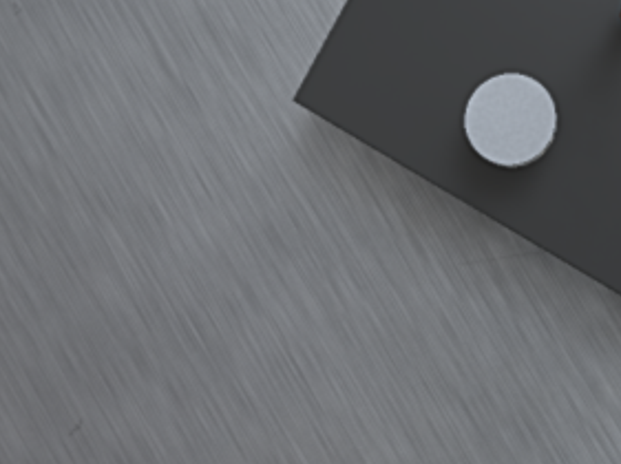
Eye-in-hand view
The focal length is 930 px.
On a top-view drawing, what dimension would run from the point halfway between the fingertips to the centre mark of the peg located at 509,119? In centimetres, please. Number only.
7.0

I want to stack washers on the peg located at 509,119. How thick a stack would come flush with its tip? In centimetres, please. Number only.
0.9

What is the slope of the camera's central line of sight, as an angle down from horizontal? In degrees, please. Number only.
74

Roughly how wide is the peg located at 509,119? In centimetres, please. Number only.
1.5

